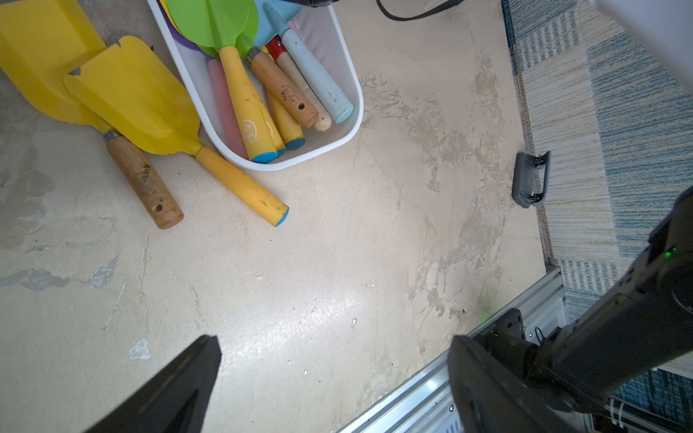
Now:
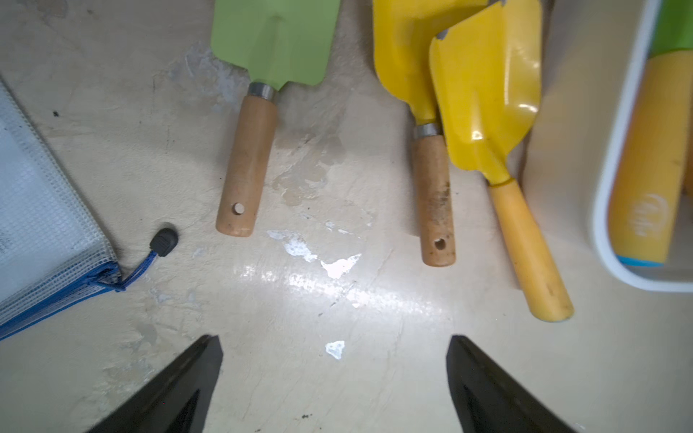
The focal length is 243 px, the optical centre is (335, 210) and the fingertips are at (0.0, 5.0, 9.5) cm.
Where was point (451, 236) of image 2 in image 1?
[166, 199]
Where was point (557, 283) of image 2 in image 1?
[266, 196]
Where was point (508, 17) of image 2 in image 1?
[128, 51]
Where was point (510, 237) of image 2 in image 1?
[227, 183]
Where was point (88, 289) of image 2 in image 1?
out of view
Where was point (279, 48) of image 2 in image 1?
out of view
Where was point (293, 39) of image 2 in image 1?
out of view
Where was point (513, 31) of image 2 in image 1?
[139, 58]
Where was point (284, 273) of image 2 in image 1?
[38, 312]
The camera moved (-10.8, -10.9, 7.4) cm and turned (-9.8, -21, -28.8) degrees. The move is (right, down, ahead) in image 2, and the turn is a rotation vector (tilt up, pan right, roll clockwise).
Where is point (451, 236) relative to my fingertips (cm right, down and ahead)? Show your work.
Same point in image 1: (166, 199)
Lens distortion: small
Corrected for the turn = (166, 199) rotated by (9.8, 21, 28.8) degrees = (300, 111)
Shift in x = 300 − 451 = -151 px
Pixels from centre = 300 − 335 = -35 px
Depth = (focal length × move right − pixels from centre × move ahead) / shift = (243 × (-10.8) − (-35) × 7.4) / (-151) = (-2624.4 − (-259)) / (-151) = -2365.4 / (-151) = 15.7 cm
Right of the camera = (x − centre x) × depth / focal length = (451 − 335) × 15.7 / 243 = 7.5 cm
Down from the camera = (y − centre y) × depth / focal length = (236 − 210) × 15.7 / 243 = 1.7 cm
From the fingertips = (right, down, depth) − fingertips = (7.5, 1.7, 15.7) − (0.0, 5.0, 9.5) = (7.5, -3.3, 6.2) cm
Between the fingers? no
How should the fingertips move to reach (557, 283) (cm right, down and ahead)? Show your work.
Same point in image 1: (266, 196)
Lens distortion: small
Corrected for the turn = (266, 196) rotated by (9.8, 21, 28.8) degrees = (378, 146)
Shift in x = 378 − 557 = -179 px
Pixels from centre = 378 − 335 = 43 px
Depth = (focal length × move right − pixels from centre × move ahead) / shift = (243 × (-10.8) − 43 × 7.4) / (-179) = (-2624.4 − 318.2) / (-179) = -2942.6 / (-179) = 16.4 cm
Right of the camera ≈ 15.1 cm
Down from the camera ≈ 4.7 cm
From the fingertips = (right, down, depth) − fingertips = (15.1, 4.7, 16.4) − (0.0, 5.0, 9.5) = (15.1, -0.3, 6.9) cm
Between the fingers? no
